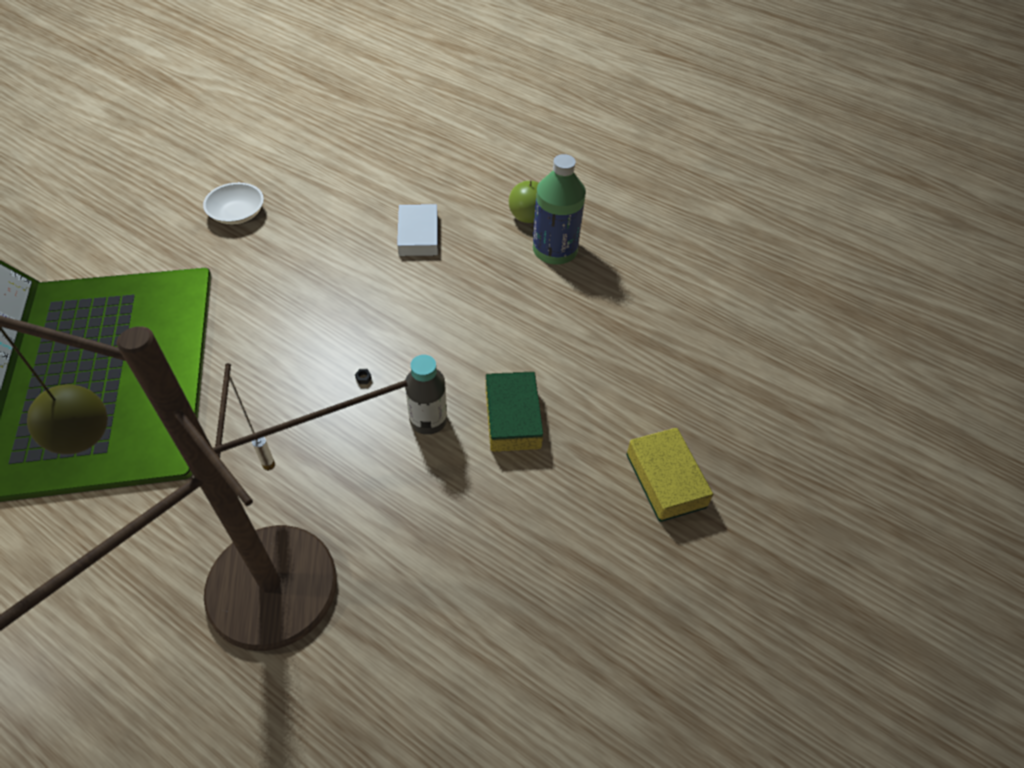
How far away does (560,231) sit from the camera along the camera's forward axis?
1109 mm

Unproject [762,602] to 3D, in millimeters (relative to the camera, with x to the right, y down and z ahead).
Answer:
(278, 243, 852)

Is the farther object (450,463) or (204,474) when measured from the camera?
(450,463)

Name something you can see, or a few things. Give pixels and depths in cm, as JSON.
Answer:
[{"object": "box", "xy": [417, 230], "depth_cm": 116.5}, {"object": "battery", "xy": [264, 454], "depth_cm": 82.3}]

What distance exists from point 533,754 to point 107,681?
1.433 feet

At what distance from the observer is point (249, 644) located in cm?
79.2

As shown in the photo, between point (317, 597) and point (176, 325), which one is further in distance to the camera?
point (176, 325)

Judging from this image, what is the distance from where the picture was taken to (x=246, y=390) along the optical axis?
3.287ft

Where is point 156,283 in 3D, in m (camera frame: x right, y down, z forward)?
(-0.507, -0.143, 1.094)

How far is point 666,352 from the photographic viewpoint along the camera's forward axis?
1065mm

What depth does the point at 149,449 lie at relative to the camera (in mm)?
929

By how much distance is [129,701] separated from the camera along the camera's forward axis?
767 mm

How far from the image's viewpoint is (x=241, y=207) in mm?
1209

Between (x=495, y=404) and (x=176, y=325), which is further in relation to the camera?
(x=176, y=325)

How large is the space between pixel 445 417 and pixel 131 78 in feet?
3.208

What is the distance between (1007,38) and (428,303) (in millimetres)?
1411

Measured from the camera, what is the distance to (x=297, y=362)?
40.65 inches

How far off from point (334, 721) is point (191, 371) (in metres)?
0.490
